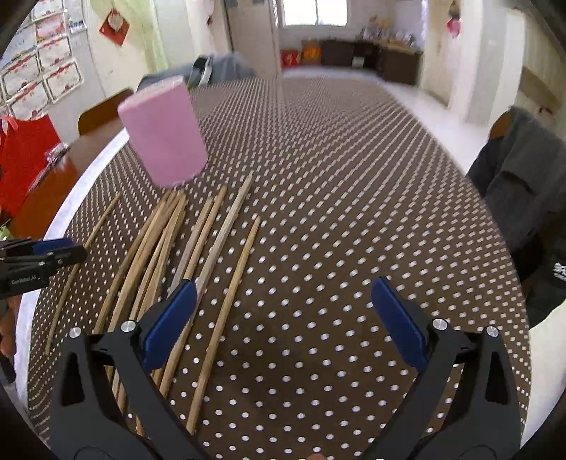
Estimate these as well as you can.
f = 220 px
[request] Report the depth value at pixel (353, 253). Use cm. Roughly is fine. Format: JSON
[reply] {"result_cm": 17}
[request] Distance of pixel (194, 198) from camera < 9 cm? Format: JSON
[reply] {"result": false}
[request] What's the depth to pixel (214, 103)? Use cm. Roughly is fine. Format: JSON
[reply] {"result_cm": 40}
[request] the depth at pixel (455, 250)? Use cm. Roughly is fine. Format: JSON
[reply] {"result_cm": 15}
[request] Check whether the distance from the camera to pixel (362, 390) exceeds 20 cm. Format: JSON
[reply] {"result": false}
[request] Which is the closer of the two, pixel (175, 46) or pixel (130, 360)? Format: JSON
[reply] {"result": "pixel (130, 360)"}
